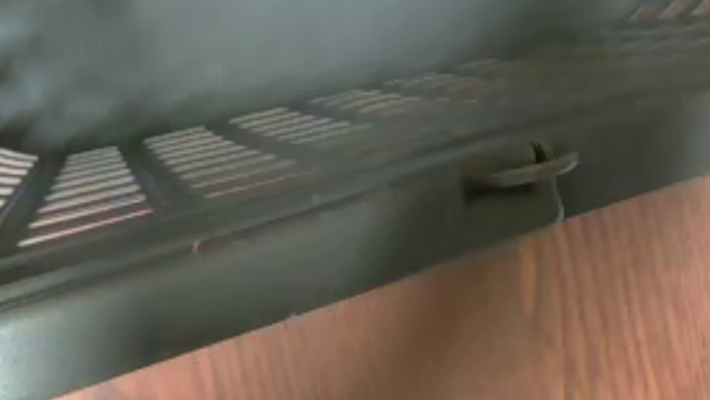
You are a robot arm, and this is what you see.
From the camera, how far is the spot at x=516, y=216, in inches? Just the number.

6.1

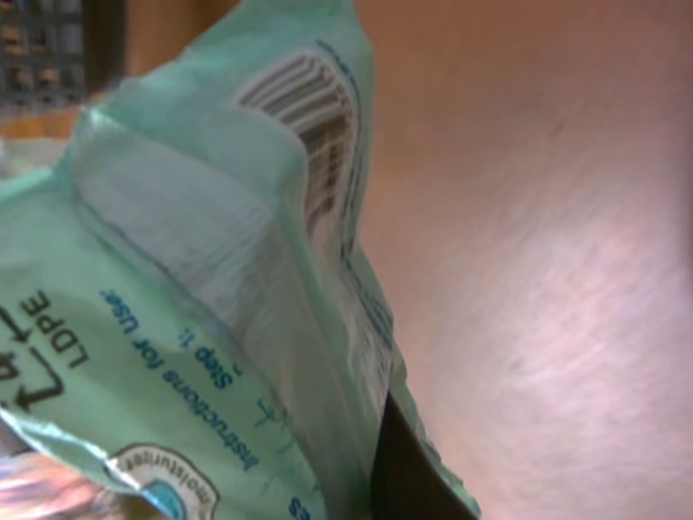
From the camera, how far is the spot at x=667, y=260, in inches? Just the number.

5.3

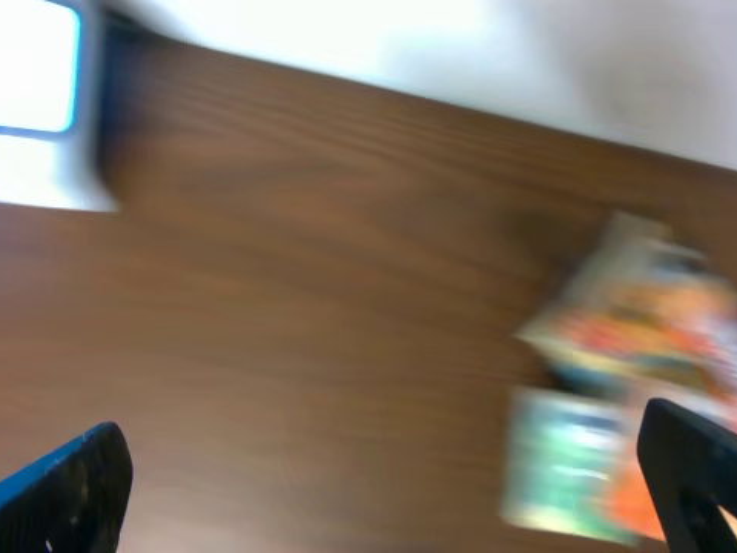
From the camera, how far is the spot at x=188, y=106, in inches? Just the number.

14.5

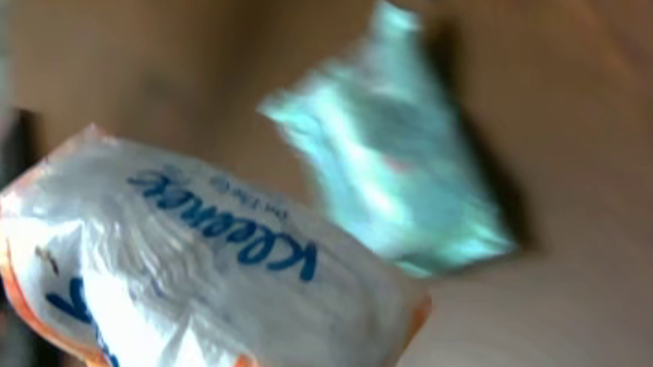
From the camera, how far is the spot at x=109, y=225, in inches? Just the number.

3.3

